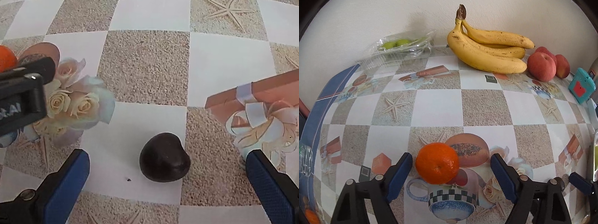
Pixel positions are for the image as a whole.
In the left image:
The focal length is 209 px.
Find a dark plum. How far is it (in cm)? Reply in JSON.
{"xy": [164, 157], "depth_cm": 10.1}
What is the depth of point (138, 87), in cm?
13.8
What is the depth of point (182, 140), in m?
0.12
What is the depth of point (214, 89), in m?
0.13
